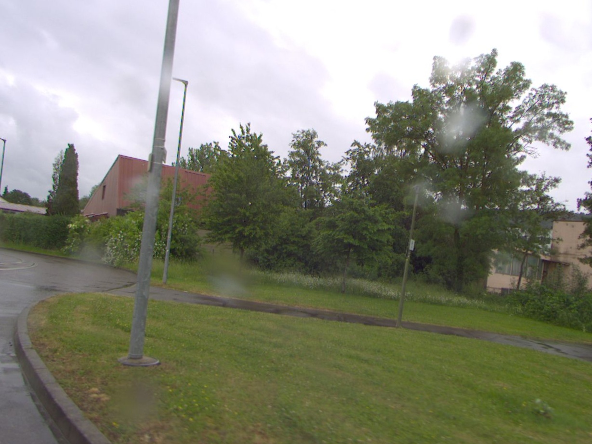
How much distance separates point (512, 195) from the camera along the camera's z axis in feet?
92.0

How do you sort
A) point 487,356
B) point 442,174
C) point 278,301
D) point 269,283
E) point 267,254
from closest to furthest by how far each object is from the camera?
point 487,356, point 278,301, point 269,283, point 442,174, point 267,254

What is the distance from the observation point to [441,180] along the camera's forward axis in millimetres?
32333

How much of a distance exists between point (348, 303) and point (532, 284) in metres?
16.8

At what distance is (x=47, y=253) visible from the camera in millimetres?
32863

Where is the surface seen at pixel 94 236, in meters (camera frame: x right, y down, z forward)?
(-12.84, 0.91, 30.66)

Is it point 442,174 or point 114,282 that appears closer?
point 114,282

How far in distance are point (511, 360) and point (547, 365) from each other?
2.96ft

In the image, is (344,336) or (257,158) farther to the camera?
(257,158)

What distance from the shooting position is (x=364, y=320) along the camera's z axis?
15825 mm

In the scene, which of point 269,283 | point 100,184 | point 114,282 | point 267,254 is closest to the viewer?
point 114,282

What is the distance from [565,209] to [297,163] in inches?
1003

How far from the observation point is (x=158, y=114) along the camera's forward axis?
555cm

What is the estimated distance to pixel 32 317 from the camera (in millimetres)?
7715

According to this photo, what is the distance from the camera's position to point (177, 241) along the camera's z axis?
1176 inches

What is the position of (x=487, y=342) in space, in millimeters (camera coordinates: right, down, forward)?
(5397, 3258, 13029)

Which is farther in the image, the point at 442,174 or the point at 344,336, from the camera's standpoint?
the point at 442,174

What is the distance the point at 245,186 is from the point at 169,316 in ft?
47.2

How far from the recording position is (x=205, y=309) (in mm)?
12327

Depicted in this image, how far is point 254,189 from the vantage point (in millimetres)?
24902

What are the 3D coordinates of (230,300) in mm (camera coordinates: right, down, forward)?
(-2416, 2777, 17384)

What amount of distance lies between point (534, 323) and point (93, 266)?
22544mm

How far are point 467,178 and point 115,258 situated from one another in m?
24.0
